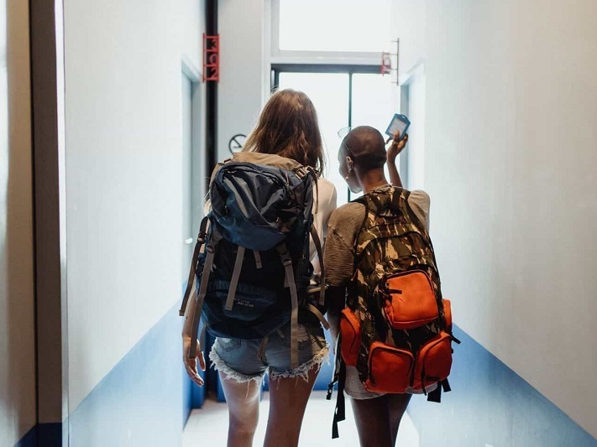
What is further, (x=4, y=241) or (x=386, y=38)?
(x=386, y=38)

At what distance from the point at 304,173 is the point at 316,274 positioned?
289 mm

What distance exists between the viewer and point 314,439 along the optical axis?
130 inches

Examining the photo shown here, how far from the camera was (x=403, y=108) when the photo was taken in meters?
3.83

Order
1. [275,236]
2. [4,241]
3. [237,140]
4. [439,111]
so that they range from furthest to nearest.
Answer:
[237,140], [439,111], [275,236], [4,241]

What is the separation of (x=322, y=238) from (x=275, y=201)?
1.05 ft

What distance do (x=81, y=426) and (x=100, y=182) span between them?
585 mm

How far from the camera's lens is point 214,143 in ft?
12.8

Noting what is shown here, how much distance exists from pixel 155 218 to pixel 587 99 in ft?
5.16

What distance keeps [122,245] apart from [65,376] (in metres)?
0.56

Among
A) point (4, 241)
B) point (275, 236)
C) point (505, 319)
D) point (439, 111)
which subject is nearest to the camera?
point (4, 241)

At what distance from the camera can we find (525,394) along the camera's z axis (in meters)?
1.56

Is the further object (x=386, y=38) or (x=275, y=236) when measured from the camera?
(x=386, y=38)

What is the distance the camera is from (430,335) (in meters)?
1.54

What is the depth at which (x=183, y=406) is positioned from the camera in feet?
11.1

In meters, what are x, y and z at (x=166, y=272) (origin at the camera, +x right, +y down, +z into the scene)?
(-0.55, 0.20, 2.52)

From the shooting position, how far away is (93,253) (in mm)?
1465

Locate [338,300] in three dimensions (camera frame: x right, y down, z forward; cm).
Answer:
(11, 21, 162)

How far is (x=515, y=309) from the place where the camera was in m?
1.65

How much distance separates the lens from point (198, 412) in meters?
3.72

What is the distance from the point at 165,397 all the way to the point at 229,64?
220cm

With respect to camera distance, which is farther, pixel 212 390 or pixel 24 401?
pixel 212 390

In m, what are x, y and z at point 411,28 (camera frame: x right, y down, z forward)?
(0.61, -1.04, 3.21)
